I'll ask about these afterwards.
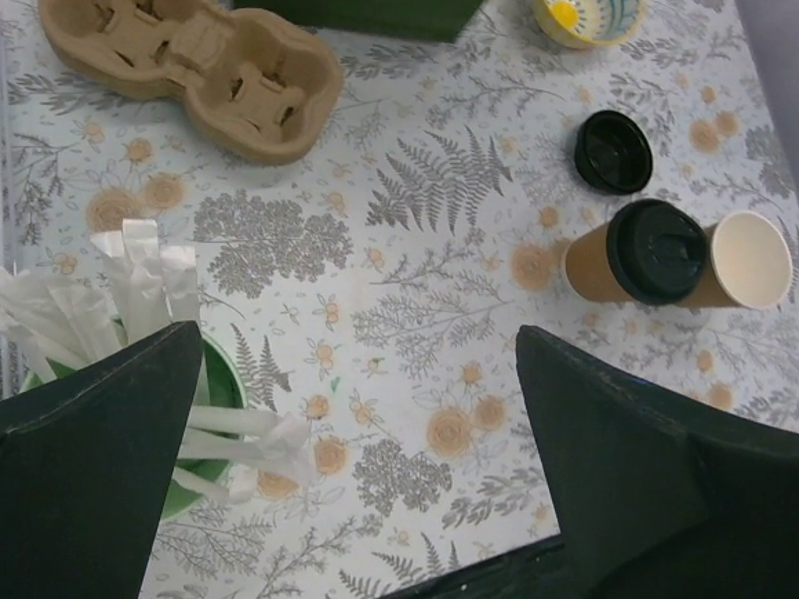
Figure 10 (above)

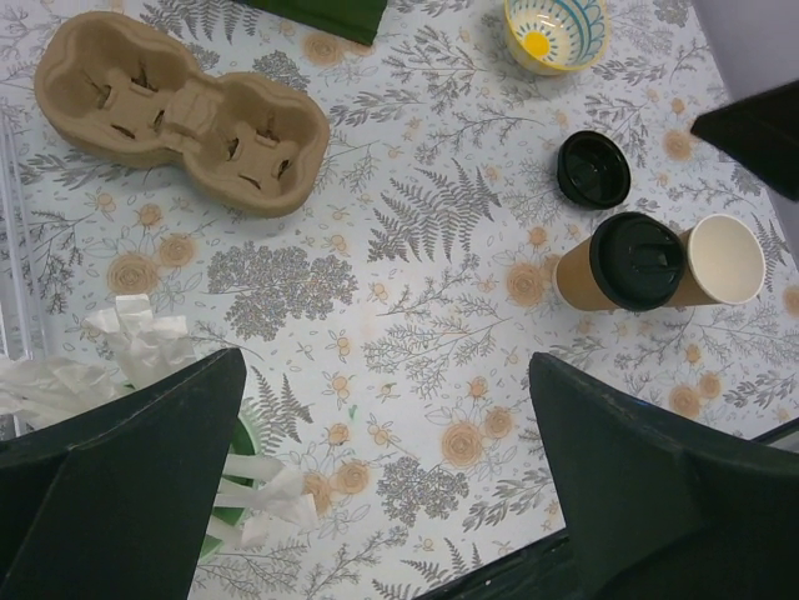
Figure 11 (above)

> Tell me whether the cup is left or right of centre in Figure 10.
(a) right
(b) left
(a) right
